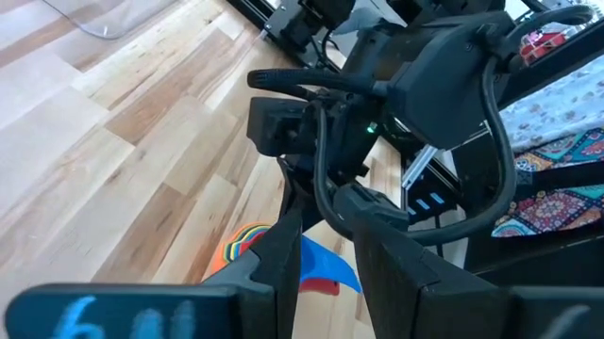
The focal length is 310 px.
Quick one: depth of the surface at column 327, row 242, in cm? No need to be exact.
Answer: 46 centimetres.
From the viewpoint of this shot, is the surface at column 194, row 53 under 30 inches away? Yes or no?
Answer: Yes.
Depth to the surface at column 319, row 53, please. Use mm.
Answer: 633 millimetres.
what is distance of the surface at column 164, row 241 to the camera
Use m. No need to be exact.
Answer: 0.31 metres.
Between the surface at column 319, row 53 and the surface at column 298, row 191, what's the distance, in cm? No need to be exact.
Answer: 45 centimetres.
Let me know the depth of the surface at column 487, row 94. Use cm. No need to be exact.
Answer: 17 centimetres.
